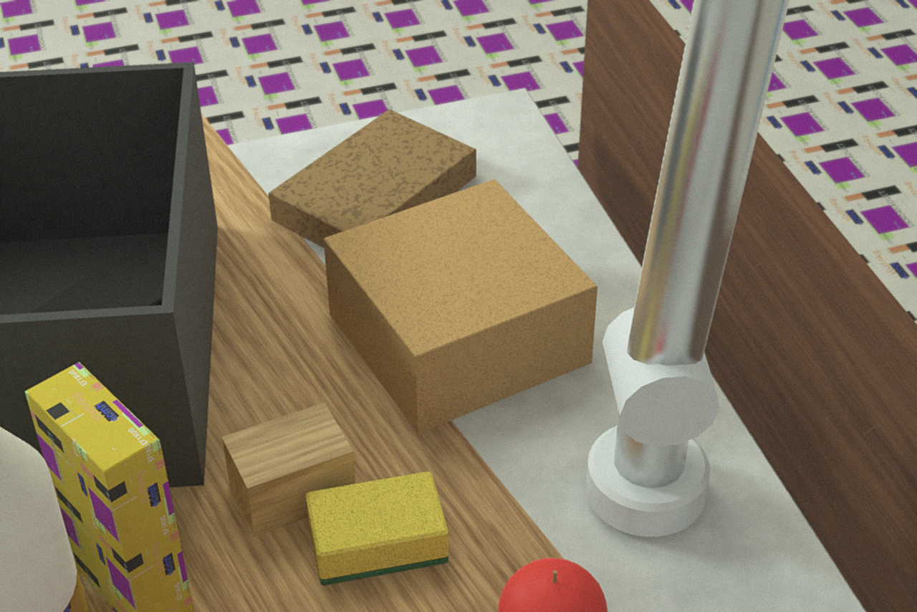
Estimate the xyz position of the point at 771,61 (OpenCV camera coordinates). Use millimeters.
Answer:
(172, -135, 824)

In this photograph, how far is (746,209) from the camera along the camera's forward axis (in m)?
1.205

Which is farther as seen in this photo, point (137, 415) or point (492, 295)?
point (492, 295)

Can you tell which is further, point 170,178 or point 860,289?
point 170,178

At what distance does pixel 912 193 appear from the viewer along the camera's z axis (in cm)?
270.7

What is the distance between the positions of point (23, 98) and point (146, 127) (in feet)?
0.324

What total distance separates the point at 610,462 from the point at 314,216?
36.6 cm

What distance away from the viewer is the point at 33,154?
1.238 metres

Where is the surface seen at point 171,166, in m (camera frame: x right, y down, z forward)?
(-0.241, -0.117, 1.258)

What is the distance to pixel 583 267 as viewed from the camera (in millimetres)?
1272

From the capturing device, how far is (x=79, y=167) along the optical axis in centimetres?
125.0

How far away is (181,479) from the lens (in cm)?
108.6

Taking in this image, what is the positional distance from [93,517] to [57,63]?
227.0cm

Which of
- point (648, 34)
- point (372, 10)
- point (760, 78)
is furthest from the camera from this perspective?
point (372, 10)

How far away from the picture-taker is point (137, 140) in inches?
48.70

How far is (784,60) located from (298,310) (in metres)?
2.030

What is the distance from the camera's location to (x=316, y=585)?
1.024 metres
